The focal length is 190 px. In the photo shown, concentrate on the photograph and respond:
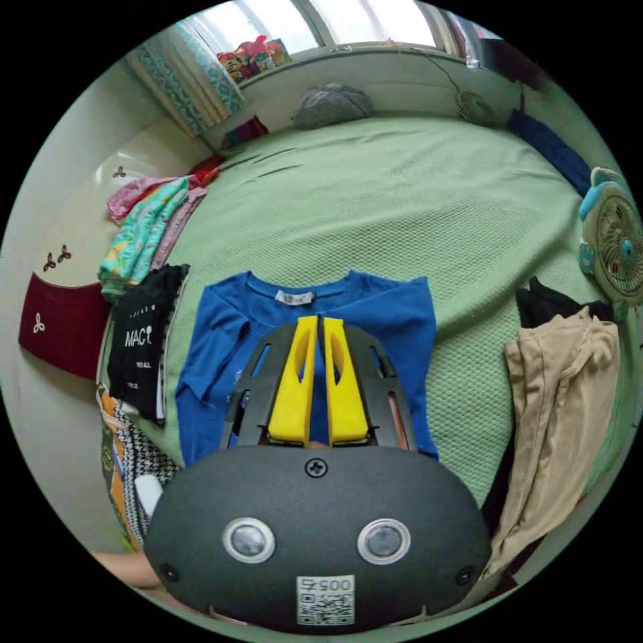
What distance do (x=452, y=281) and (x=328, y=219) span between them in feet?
0.762

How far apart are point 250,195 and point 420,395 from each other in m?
0.623

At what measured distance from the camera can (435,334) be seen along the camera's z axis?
7.28 inches

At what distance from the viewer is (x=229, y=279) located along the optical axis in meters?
0.317

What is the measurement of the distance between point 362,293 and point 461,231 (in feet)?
0.652

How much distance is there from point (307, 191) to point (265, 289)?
0.269 m

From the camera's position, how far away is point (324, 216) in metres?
0.317

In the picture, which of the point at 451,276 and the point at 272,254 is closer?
the point at 451,276

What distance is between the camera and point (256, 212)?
1.295 ft

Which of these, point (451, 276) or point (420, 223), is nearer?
point (451, 276)

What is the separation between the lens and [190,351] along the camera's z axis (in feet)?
0.956

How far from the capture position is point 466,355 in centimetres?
18.0

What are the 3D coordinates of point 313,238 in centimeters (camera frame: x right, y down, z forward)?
(-1.8, -14.6, 29.9)

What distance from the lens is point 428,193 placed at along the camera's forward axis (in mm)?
273

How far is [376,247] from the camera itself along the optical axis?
26.4 centimetres

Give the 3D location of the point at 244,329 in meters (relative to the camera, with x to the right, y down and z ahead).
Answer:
(-0.128, 0.008, 0.283)

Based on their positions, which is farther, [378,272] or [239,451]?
[378,272]

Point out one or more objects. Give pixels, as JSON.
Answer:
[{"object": "small fan", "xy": [619, 248]}, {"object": "shirt", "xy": [395, 314]}]
